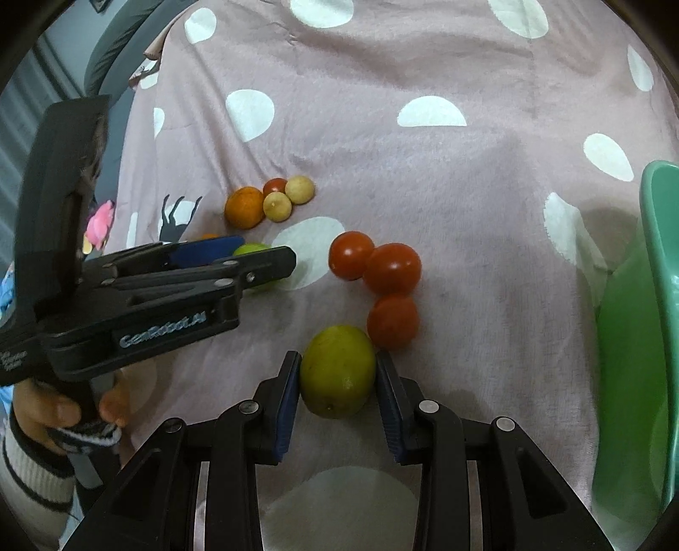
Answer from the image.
From the viewpoint of this photo, point [514, 480] is 4 cm away.
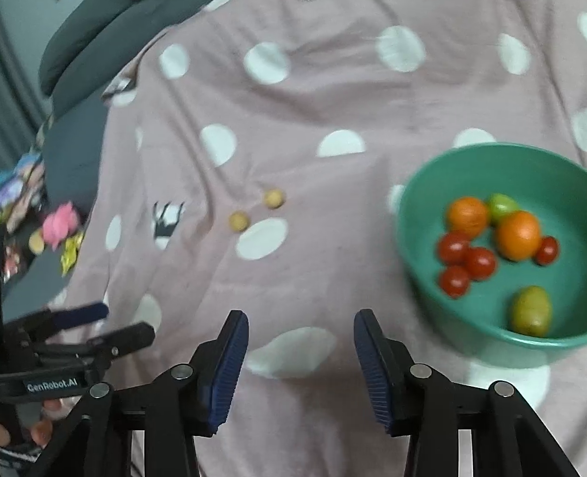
From the viewpoint of this photo, point [418, 53] is 33 cm away.
